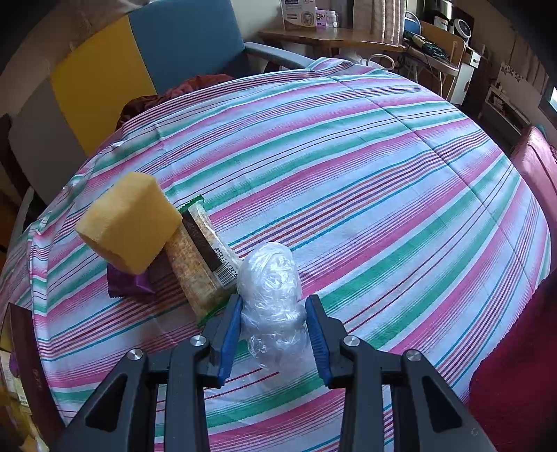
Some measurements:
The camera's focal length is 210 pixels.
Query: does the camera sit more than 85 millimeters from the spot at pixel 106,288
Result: yes
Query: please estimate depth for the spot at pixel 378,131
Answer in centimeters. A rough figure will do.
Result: The spot at pixel 378,131 sits about 24 centimeters away.
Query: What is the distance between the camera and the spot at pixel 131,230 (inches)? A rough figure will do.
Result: The depth is 5 inches.
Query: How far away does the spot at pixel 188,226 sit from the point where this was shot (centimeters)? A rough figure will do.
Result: Estimated at 17 centimeters.
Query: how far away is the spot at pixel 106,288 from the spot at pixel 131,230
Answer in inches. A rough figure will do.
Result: About 4 inches apart.
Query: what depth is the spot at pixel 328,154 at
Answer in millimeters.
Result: It's 221 millimeters away.
